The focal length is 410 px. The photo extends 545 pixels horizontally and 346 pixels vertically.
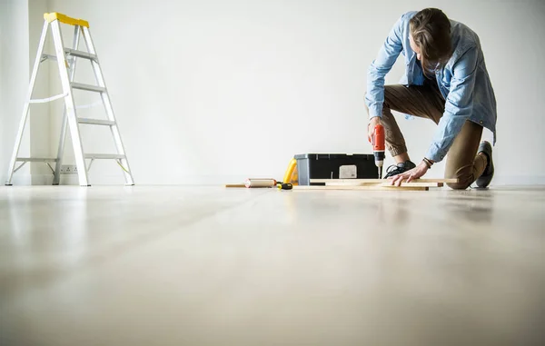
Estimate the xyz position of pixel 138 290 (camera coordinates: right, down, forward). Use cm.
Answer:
(-9, 8, 28)

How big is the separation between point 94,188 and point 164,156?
1.85 metres

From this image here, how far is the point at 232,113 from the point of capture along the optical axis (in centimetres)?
456

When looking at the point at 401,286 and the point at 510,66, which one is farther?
the point at 510,66

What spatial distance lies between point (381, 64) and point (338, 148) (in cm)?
192

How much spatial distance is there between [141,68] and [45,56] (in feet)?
3.36

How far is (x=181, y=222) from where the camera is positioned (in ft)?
2.45

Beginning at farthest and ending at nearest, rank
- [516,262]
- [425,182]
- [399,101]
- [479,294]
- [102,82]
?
[102,82] → [399,101] → [425,182] → [516,262] → [479,294]

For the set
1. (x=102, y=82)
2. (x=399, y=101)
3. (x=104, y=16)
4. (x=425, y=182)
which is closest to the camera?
(x=425, y=182)

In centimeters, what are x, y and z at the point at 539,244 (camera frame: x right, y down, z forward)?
(32, 9, 50)

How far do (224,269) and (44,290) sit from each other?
0.44ft

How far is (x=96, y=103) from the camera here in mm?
4855

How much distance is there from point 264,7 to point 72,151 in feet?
9.20

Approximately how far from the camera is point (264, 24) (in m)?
4.50

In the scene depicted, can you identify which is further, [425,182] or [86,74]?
[86,74]

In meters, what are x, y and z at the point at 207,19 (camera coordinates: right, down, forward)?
(-0.73, -1.72, 4.62)

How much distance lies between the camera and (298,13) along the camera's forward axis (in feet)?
14.5

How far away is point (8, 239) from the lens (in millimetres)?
529

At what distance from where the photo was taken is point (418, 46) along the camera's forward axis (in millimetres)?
2012

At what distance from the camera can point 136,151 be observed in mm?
4719

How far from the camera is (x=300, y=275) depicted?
1.07ft

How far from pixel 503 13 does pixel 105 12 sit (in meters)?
4.40

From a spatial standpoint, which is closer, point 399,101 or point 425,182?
point 425,182
